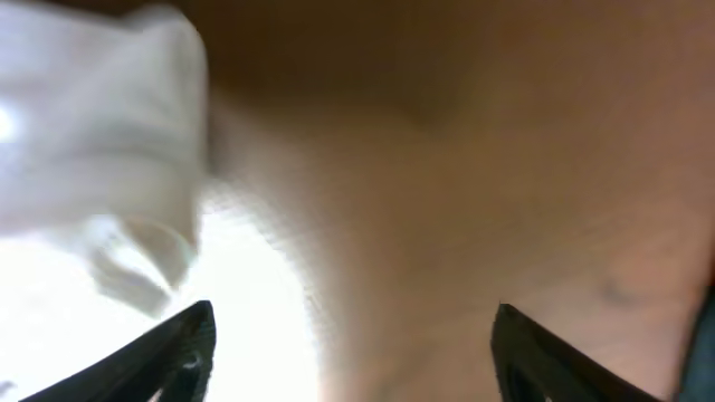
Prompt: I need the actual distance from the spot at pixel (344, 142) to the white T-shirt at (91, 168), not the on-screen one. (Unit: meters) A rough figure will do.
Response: The straight-line distance between the spot at pixel (344, 142) and the white T-shirt at (91, 168) is 0.09 m.

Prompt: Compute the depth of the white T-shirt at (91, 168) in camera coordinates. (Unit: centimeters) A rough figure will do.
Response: From the lens, the white T-shirt at (91, 168) is about 12 cm away.

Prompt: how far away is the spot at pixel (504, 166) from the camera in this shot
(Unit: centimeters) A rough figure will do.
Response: The depth of the spot at pixel (504, 166) is 17 cm.

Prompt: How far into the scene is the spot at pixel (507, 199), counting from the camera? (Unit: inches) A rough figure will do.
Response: From the viewpoint of this photo, the spot at pixel (507, 199) is 7 in away.

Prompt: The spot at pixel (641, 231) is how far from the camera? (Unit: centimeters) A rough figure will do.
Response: The z-distance from the camera to the spot at pixel (641, 231) is 22 cm.

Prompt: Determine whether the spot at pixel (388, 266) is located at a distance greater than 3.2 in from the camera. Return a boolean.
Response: True

